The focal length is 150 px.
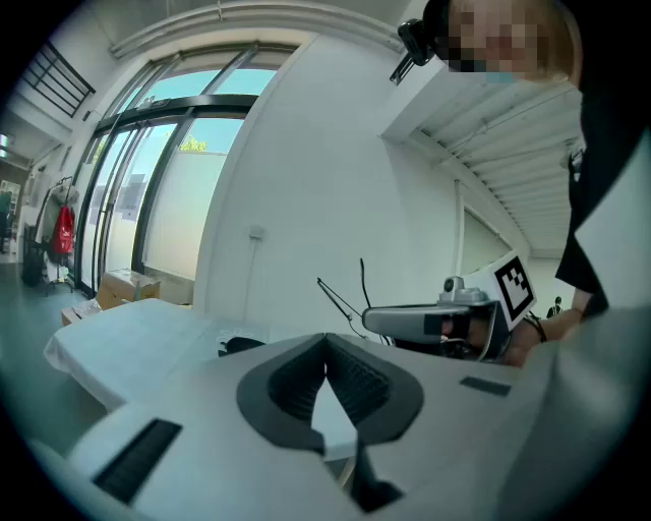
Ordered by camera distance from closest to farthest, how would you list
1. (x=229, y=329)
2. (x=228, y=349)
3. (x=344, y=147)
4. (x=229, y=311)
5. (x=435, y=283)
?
(x=228, y=349), (x=229, y=329), (x=229, y=311), (x=344, y=147), (x=435, y=283)

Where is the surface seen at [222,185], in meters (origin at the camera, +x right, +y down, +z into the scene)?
(-0.725, -0.525, 0.898)

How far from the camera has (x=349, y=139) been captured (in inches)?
43.81

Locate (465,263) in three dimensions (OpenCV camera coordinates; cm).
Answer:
(185.7, 3.6, 162.7)

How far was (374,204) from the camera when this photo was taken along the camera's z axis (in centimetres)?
116.1

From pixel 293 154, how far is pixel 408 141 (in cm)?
116.7

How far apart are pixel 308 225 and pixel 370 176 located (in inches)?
26.59

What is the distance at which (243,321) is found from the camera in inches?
37.92

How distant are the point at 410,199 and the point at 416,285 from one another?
0.782m

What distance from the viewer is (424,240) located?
1.284 m

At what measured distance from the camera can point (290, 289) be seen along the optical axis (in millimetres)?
1031

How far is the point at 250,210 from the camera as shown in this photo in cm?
96.8

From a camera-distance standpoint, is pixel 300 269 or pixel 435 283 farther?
pixel 435 283

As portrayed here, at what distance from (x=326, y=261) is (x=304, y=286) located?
23.3 cm

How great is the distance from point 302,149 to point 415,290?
5.013 feet

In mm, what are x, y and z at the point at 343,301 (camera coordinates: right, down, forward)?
(129, 303, 1094)

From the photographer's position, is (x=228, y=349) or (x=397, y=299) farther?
(x=397, y=299)

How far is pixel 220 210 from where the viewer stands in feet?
2.965

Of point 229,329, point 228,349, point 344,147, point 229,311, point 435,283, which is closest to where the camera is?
point 228,349

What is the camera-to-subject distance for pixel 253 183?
0.965 m

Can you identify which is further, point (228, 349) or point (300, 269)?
point (300, 269)

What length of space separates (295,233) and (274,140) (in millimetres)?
770

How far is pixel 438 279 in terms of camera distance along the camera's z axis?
52.75 inches
